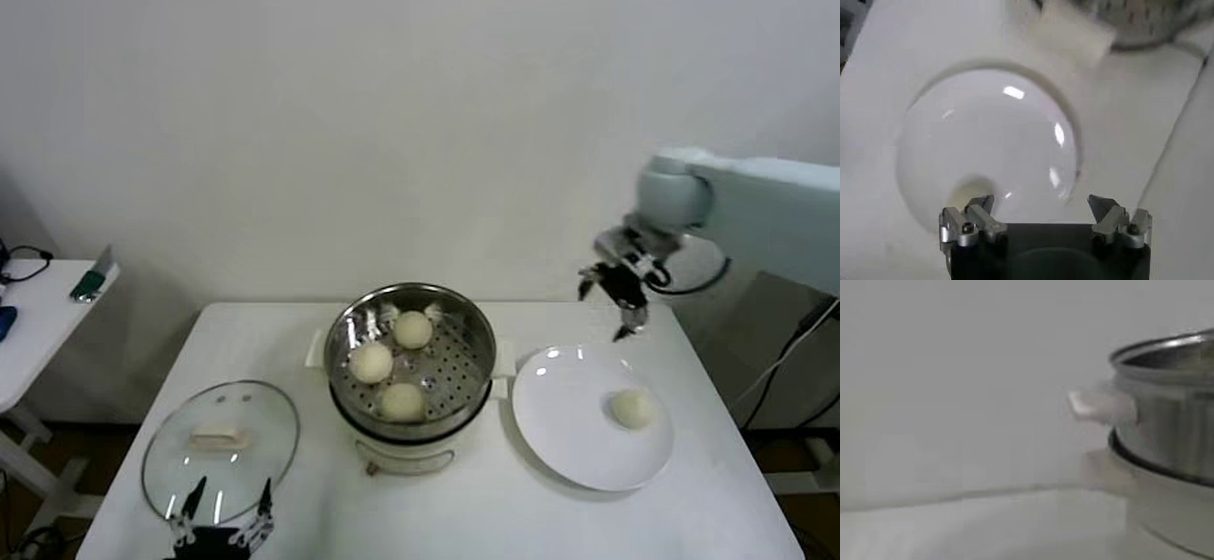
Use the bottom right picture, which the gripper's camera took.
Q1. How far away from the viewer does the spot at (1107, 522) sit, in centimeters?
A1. Approx. 62.0 centimeters.

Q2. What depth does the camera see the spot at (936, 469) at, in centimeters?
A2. Approx. 72.9 centimeters.

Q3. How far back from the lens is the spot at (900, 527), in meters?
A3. Approx. 0.653 meters.

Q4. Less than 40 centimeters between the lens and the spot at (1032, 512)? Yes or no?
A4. No.

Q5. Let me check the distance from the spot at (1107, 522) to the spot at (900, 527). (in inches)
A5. Approx. 10.9 inches.

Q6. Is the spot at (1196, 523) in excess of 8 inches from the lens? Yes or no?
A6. Yes.

